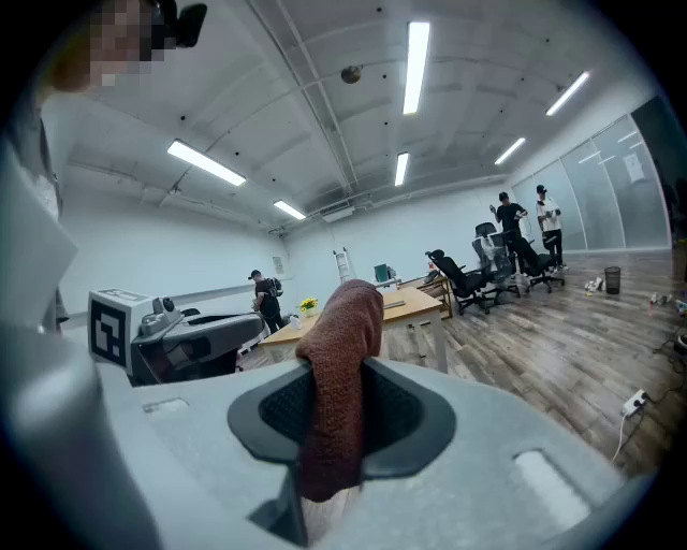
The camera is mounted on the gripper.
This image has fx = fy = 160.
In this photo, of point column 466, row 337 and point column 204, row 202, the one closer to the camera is point column 466, row 337.
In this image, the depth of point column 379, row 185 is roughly 426 centimetres.
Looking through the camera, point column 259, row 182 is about 272 centimetres away.
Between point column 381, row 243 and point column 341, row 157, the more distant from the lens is point column 381, row 243.
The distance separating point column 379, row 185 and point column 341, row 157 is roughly 161 centimetres.
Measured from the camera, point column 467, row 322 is 180 centimetres away.
